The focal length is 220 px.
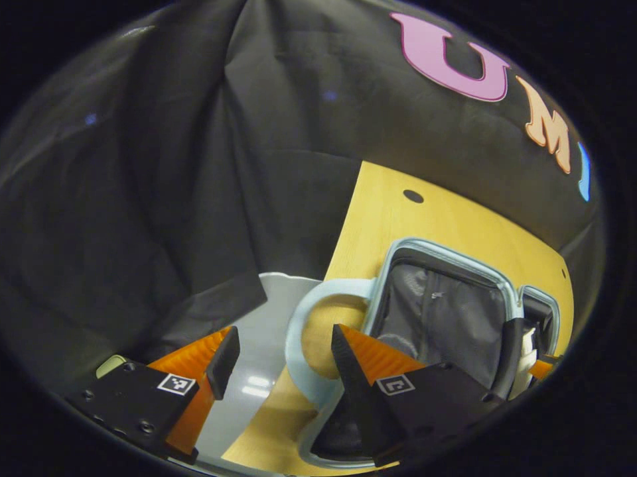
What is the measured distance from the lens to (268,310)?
93.3cm

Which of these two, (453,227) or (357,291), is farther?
(453,227)

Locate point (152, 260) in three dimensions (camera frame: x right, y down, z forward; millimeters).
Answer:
(-419, 62, 420)

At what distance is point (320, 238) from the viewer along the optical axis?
80.2cm

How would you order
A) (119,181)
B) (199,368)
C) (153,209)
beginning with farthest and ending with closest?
(153,209), (119,181), (199,368)

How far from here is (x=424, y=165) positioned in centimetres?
51.6

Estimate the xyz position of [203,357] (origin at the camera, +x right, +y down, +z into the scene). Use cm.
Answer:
(-5.6, 7.0, 8.1)

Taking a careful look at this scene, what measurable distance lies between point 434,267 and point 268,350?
85.2cm

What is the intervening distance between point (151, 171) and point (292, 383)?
480mm

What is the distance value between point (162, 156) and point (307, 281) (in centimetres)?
86.1

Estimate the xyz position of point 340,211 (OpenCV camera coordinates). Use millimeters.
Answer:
(76, -104, 704)

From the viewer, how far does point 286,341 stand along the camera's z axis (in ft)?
0.50

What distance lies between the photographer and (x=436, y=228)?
0.40 metres

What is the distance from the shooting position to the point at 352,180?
615mm

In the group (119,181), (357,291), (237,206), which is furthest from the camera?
(237,206)

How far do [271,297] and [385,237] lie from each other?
776mm

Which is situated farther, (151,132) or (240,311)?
(240,311)

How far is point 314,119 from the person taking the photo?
484 mm

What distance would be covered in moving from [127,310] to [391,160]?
0.89 metres

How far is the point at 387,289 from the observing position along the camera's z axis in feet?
0.75

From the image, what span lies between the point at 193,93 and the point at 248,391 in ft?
3.85

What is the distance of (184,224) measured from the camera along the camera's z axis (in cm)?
47.8

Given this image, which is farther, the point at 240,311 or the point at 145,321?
the point at 240,311
